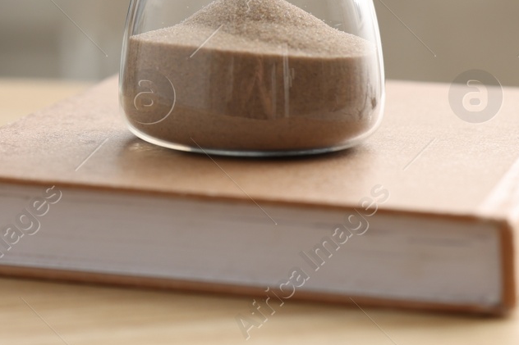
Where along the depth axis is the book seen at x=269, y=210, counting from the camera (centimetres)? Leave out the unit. 57.9
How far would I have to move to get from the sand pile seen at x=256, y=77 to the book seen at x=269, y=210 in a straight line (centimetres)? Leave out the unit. 5.9
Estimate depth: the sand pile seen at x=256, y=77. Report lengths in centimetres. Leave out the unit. 62.8
